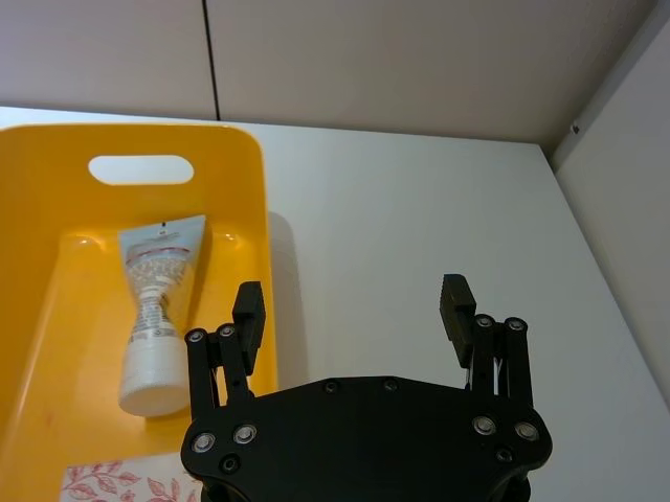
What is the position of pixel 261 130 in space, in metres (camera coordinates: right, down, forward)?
(-0.093, -0.149, 0.508)

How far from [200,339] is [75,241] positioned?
29.1 centimetres

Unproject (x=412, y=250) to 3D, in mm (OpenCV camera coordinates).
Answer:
(79, 0, 428)

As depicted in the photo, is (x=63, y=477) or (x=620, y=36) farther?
(x=620, y=36)

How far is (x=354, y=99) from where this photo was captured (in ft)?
1.65

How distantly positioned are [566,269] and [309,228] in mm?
292

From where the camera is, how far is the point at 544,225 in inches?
19.18

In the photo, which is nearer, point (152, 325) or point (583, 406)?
point (152, 325)

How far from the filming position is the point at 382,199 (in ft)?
1.53

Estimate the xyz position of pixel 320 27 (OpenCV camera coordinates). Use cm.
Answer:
(-1.6, -23.2, 42.6)

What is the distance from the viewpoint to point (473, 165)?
524mm

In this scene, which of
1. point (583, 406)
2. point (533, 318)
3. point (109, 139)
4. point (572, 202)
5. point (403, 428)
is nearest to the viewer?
point (403, 428)

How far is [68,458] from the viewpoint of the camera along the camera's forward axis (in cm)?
28.5

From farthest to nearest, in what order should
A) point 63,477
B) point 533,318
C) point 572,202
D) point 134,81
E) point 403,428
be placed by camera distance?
point 572,202 → point 134,81 → point 533,318 → point 63,477 → point 403,428

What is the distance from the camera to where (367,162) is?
1.631 feet

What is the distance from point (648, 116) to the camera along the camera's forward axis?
43.1 cm

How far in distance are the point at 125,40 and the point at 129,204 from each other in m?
0.19

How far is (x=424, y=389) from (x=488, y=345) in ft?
0.14

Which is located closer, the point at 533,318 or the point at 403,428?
the point at 403,428

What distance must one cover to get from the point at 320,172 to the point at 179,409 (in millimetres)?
288

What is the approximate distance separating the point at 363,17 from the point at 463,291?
0.35m

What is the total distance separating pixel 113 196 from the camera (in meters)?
0.36

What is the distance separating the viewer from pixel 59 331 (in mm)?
327
